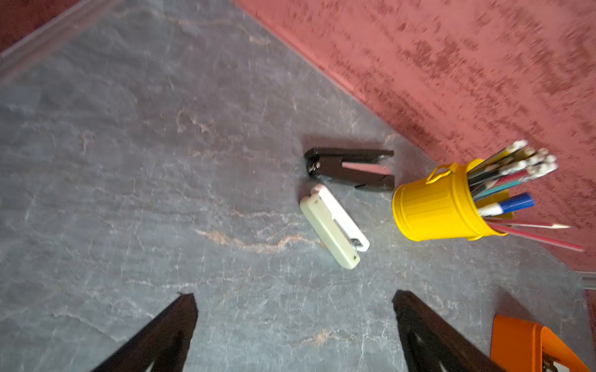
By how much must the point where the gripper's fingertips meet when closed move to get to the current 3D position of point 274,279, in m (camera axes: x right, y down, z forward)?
(-0.024, 0.054, 0.149)

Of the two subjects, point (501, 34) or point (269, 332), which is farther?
point (501, 34)

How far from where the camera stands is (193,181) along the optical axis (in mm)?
239

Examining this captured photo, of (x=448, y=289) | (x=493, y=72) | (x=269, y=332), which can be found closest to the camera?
(x=269, y=332)

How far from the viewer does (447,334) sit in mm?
67

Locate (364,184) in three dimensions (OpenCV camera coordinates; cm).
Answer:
(10.2, 0.0, 30.9)

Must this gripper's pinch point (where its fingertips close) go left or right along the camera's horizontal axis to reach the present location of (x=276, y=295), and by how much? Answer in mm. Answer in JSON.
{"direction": "left", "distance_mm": 22}

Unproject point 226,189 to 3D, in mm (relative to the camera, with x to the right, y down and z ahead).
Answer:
(-83, 6, 251)

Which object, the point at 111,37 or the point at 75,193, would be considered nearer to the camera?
the point at 75,193

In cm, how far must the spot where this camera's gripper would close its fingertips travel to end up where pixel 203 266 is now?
16.1

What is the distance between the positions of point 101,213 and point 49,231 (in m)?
0.036

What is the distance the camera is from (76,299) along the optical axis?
0.580 feet

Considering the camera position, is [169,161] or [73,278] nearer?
[73,278]

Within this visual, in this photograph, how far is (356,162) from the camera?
0.314 m

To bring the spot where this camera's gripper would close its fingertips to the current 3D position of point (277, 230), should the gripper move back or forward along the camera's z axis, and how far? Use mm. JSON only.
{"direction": "forward", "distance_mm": 167}

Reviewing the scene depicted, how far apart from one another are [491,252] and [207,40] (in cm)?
62.9

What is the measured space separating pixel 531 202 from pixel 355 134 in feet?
0.774

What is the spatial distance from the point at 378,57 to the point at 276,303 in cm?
37.0

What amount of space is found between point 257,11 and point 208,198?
12.19 inches

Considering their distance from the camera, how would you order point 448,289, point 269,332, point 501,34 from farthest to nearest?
1. point 448,289
2. point 501,34
3. point 269,332

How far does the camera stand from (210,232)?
9.11 inches

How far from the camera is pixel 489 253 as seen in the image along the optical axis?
42.5cm

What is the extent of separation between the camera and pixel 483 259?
0.411m

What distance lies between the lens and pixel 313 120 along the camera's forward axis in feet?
1.089

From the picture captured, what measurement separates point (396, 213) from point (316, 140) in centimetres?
17.4

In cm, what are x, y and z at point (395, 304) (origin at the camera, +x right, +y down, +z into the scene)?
(4.7, 5.3, 9.8)

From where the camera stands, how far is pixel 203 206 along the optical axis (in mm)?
236
